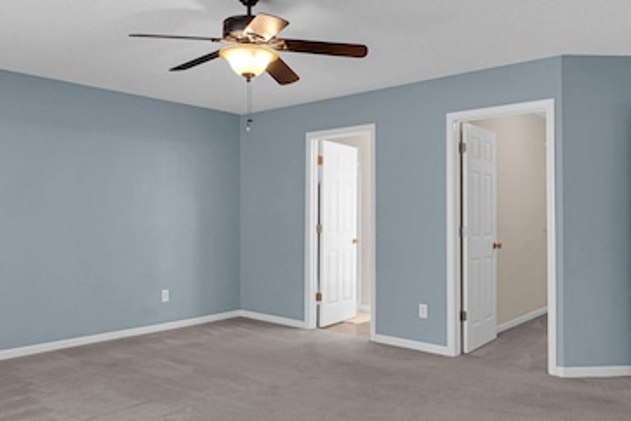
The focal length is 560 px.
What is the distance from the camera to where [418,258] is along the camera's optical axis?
5.13 meters

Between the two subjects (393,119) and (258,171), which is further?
(258,171)

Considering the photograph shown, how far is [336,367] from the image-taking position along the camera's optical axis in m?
4.52

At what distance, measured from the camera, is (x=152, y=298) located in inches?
229

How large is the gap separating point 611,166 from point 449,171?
1231 mm

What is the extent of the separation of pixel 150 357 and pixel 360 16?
326cm

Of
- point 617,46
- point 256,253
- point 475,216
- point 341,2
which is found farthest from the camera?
point 256,253

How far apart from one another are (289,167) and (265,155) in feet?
1.33

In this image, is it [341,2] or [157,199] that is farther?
[157,199]

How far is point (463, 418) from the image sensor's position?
342 centimetres

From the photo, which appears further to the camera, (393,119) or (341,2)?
(393,119)

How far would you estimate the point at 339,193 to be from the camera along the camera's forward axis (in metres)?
6.45

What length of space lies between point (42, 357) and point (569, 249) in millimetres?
4429

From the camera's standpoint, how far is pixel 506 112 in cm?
465

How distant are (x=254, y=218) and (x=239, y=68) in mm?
3634

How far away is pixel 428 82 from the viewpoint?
16.7ft

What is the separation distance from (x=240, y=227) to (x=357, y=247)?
1.45 metres

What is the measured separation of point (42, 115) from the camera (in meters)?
4.97

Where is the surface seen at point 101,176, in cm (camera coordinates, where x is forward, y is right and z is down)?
(541, -210, -33)

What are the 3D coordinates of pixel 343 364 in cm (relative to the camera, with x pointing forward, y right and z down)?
(462, 22, 127)

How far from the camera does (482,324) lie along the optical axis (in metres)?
5.27

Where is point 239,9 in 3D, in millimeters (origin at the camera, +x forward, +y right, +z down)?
(3350, -462, -1201)

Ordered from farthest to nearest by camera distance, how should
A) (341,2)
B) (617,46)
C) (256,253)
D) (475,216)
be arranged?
(256,253), (475,216), (617,46), (341,2)
